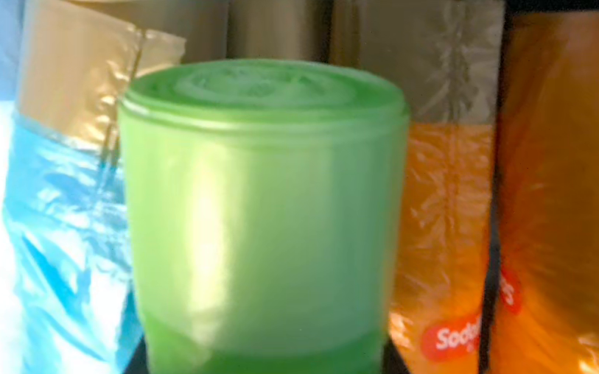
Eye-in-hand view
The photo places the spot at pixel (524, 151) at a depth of 123mm.
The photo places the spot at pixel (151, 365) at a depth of 80mm.
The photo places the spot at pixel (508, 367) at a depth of 139mm.
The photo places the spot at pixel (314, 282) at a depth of 70mm.
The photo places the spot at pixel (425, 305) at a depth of 131mm.
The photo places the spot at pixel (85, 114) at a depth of 96mm.
